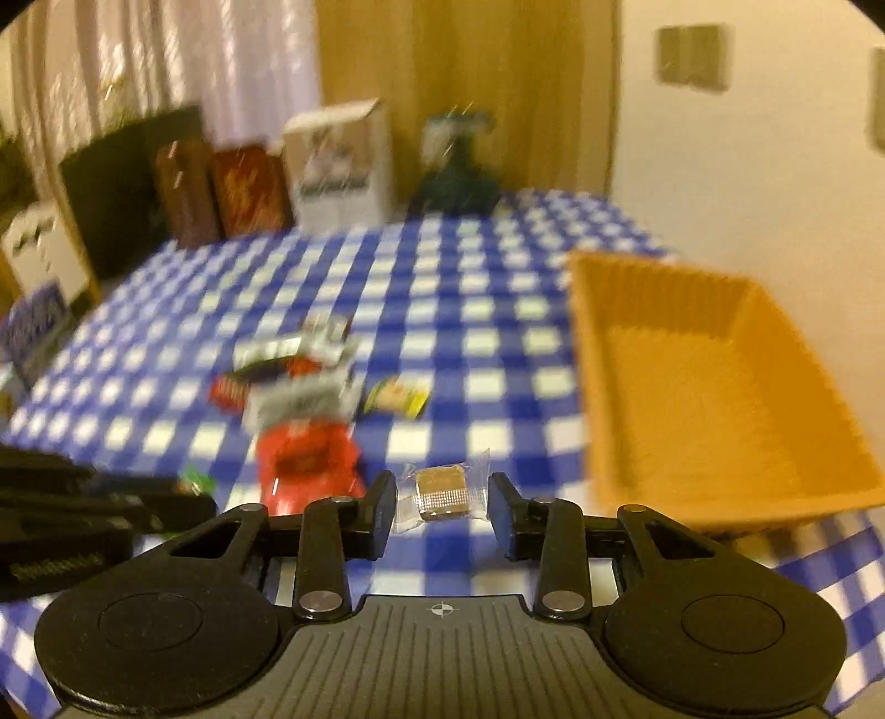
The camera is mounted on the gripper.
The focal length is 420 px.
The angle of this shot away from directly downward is 51 degrees.
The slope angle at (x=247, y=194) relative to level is 89 degrees.
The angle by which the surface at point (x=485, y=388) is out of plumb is 90 degrees.
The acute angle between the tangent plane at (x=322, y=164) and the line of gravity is 0 degrees.
